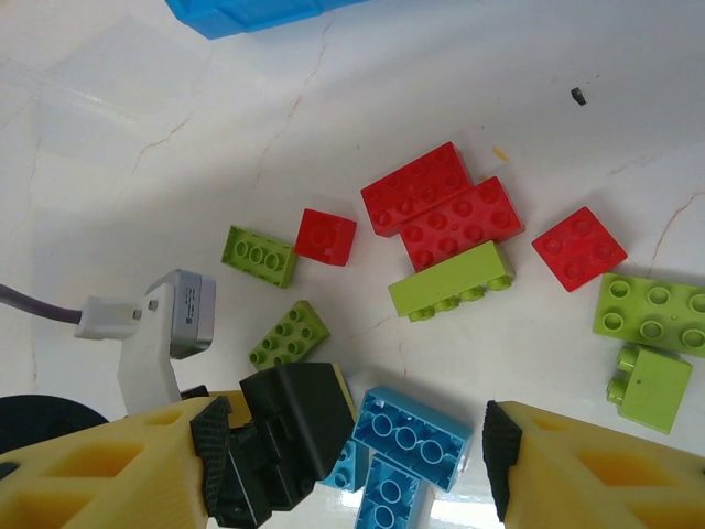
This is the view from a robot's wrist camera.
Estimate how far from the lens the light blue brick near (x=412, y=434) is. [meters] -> 0.253
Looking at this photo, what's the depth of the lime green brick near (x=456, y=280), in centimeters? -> 22.9
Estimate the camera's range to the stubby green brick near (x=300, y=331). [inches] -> 11.8
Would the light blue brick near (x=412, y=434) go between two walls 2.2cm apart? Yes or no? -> No
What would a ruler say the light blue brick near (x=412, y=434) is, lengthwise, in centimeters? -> 6.5
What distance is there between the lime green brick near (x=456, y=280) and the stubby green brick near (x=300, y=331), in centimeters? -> 12.0
